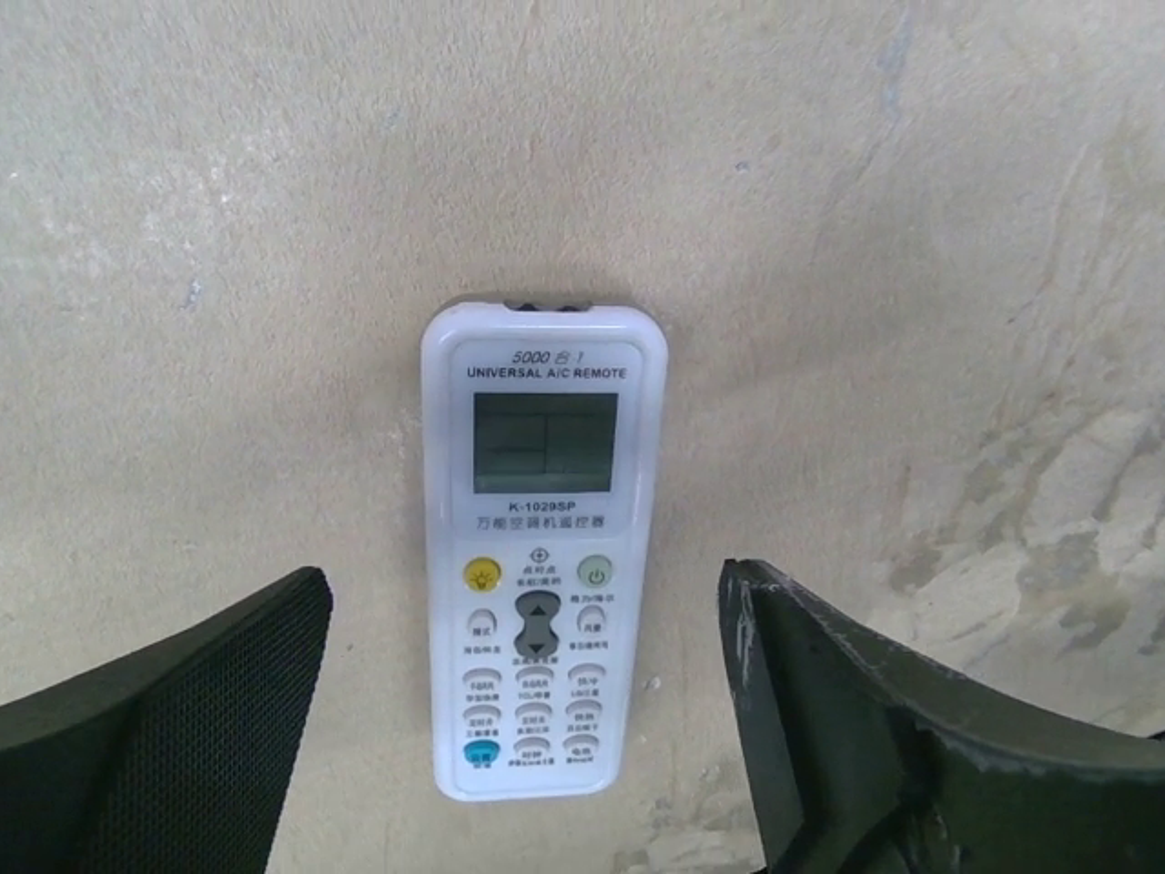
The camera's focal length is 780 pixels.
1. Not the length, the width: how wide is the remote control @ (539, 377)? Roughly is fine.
Somewhere near 5 cm.
